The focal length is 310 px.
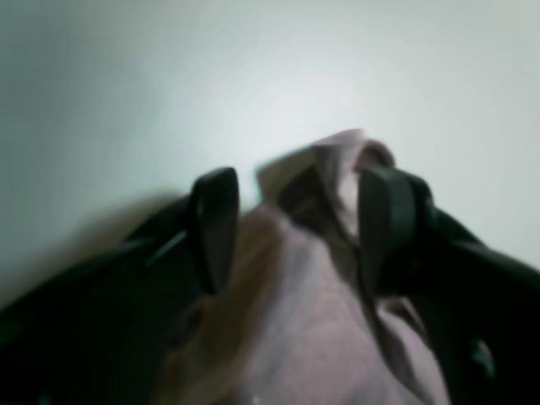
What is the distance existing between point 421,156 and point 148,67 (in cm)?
16.3

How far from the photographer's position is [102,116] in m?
0.127

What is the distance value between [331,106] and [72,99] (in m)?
0.117

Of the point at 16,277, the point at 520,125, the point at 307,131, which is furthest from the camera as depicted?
the point at 520,125

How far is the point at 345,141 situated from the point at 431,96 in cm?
8.7

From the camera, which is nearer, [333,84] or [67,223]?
[67,223]

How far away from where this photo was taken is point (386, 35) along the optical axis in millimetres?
183

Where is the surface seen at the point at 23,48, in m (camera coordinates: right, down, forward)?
(-0.088, -0.055, 0.118)

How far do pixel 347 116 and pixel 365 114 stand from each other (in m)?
0.014

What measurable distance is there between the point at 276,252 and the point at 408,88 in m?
0.137

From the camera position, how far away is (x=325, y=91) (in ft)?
0.543

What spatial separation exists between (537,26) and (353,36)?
8.67 inches

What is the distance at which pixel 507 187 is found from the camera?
229 millimetres

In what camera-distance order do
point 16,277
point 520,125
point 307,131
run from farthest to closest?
point 520,125 → point 307,131 → point 16,277

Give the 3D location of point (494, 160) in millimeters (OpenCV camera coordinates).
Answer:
(176, -34, 222)

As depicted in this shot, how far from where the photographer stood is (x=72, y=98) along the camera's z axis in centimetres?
12.3

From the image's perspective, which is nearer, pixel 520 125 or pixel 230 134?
pixel 230 134

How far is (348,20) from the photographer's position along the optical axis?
0.568ft

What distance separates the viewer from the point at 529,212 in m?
0.241

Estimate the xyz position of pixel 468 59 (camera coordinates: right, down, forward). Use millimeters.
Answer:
(148, -107, 213)

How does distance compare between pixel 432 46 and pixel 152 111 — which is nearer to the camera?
pixel 152 111

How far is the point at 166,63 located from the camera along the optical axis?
0.136m

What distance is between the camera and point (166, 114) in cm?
13.5
